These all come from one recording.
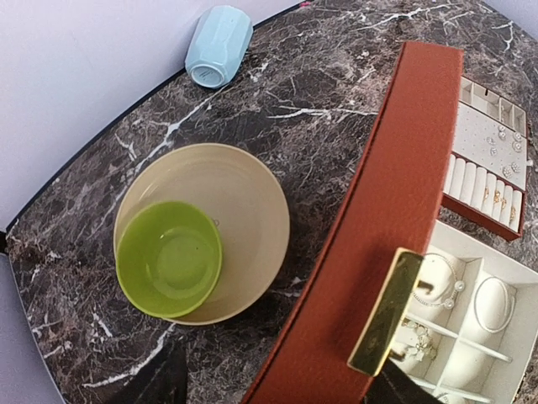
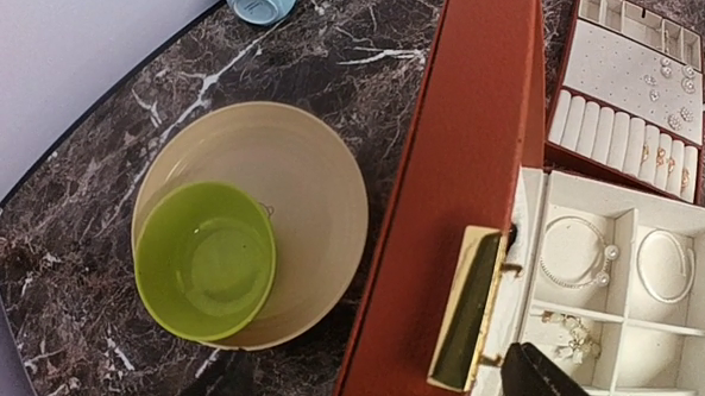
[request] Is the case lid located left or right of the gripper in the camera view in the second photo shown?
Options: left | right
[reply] right
